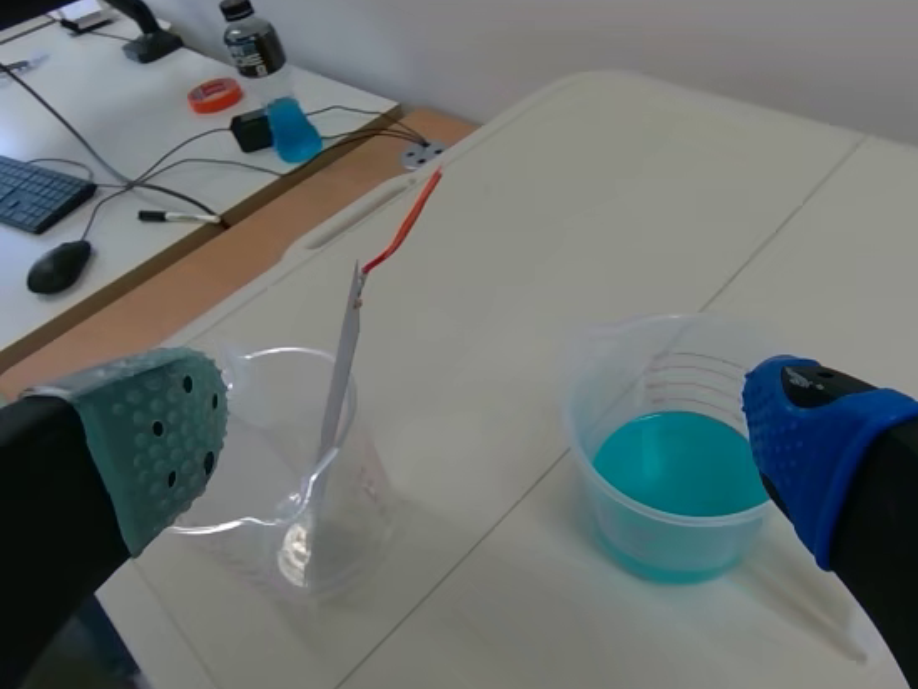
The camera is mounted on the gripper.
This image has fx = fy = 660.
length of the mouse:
91 millimeters.
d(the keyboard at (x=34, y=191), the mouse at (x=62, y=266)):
260 millimeters.
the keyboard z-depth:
995 millimeters.
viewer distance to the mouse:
843 millimeters.
